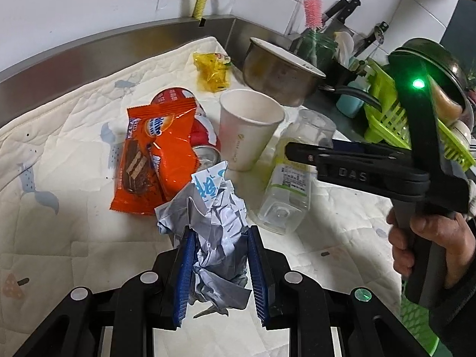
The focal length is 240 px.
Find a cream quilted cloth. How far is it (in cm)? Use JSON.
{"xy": [24, 179], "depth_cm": 18.6}
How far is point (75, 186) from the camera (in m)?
0.212
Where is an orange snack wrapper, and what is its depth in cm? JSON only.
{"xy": [159, 160], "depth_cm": 18.0}
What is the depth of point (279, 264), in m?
0.091
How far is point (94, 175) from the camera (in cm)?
22.8
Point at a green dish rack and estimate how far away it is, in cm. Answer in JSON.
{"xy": [387, 124], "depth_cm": 47.7}
